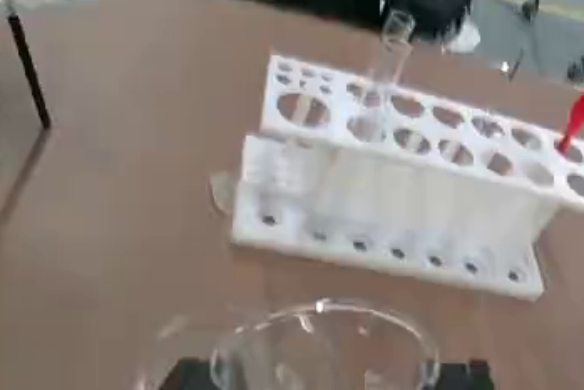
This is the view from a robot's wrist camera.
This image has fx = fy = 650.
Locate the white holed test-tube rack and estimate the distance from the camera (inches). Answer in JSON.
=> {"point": [407, 200], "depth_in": 16.8}
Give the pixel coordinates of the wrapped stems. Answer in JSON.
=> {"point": null}
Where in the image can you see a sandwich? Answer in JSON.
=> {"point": null}
